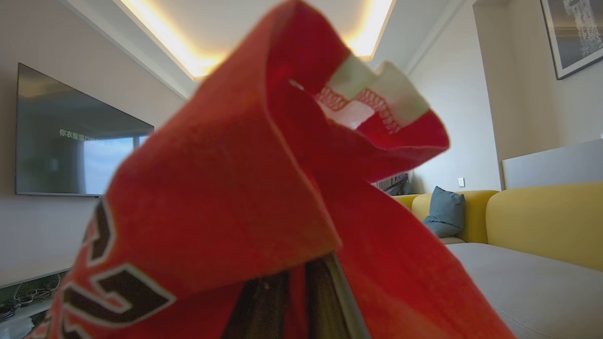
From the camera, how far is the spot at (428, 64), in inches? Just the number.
100.4

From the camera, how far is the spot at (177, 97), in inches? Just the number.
116.6

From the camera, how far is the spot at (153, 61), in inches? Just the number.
98.0

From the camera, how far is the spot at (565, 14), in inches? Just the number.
54.9

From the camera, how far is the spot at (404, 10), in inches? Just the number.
86.2

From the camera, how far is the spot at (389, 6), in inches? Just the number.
86.2

